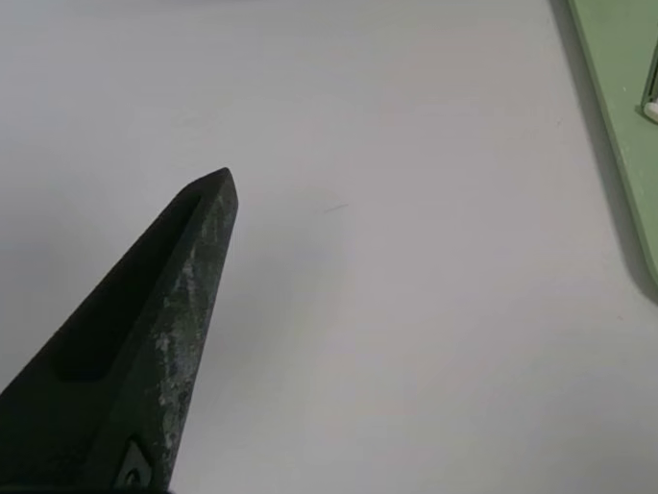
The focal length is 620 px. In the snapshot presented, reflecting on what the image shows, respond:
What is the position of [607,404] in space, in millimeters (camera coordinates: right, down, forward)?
(132, 75, 282)

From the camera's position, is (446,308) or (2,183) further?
(2,183)

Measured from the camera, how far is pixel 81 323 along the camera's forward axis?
0.293 ft

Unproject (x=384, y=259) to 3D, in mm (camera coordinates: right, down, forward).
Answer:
(29, 6, 309)

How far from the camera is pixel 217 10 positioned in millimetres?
350

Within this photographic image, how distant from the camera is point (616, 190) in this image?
0.997ft

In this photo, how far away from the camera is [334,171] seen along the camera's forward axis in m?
0.322

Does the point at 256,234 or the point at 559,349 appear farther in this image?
the point at 256,234

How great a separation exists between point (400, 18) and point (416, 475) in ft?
0.779

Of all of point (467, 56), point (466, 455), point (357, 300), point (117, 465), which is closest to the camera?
point (117, 465)

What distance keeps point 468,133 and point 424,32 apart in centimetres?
6.5

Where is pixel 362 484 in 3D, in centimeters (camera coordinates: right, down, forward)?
(1.6, 10.7, 28.7)

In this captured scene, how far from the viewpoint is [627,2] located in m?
0.325

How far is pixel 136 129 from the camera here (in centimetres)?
33.8

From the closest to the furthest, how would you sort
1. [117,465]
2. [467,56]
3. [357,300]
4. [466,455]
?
1. [117,465]
2. [466,455]
3. [357,300]
4. [467,56]

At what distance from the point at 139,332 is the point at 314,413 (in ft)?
0.721

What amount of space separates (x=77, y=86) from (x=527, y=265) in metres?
0.256

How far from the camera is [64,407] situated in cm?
7.7

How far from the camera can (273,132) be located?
330mm

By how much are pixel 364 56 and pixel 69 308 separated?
0.644 ft

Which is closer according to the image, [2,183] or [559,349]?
[559,349]

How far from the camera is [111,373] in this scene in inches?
3.20

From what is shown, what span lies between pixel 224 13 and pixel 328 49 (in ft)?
0.205
